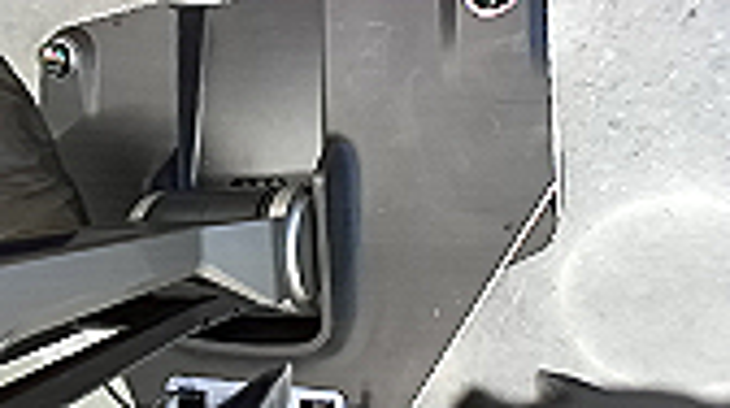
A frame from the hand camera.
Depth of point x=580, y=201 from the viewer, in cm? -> Around 63.7 centimetres.
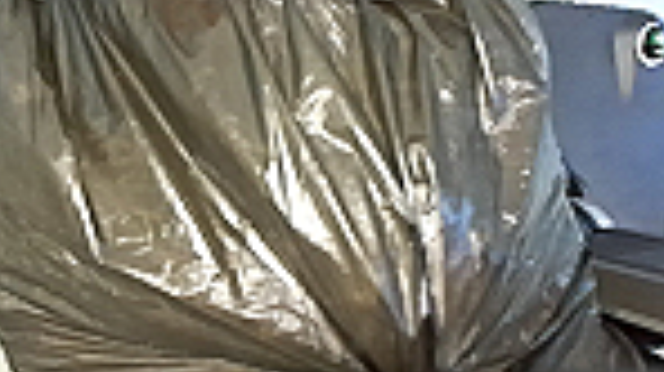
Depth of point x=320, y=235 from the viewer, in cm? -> Around 12.5 centimetres.
